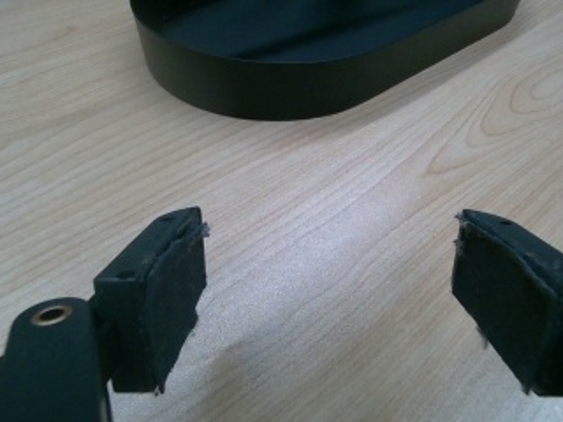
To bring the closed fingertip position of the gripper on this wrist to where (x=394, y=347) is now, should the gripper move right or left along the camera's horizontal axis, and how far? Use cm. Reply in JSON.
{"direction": "right", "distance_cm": 2.3}

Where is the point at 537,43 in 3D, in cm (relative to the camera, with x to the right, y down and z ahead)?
(17.2, -11.3, 24.9)

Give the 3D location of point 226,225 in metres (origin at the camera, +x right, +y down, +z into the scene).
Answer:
(-0.021, 0.006, 0.149)

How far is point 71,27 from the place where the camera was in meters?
0.243

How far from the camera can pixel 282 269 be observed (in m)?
0.137

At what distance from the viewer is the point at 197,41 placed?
9.16 inches

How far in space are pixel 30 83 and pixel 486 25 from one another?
0.272 metres

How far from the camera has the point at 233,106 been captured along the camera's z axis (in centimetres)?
18.5

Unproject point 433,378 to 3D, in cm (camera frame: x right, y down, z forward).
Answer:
(4.7, 5.1, 11.5)

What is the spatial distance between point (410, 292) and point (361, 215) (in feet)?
0.121

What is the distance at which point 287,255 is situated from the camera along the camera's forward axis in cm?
14.1

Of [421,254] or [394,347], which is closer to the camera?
[394,347]

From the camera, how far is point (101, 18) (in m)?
0.252

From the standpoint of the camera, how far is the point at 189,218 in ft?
0.294

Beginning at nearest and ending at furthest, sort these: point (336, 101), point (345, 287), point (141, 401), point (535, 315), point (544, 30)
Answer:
point (535, 315)
point (141, 401)
point (345, 287)
point (336, 101)
point (544, 30)

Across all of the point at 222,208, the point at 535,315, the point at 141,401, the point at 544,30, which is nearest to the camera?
the point at 535,315

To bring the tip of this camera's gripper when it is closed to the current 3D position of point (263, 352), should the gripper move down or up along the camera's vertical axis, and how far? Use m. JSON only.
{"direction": "down", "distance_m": 0.037}

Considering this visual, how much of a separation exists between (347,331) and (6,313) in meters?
0.110

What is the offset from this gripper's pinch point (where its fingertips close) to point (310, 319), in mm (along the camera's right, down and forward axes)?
(-4, 28, 13)

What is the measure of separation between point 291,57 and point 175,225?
17.1cm

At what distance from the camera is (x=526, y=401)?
11.1 cm

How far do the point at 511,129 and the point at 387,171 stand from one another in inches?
3.02

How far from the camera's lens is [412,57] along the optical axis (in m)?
0.205

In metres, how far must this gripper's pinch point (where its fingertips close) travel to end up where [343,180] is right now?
0.058

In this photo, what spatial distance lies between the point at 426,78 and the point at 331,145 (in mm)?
85

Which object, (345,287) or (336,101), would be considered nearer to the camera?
(345,287)

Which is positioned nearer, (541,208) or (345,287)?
(345,287)
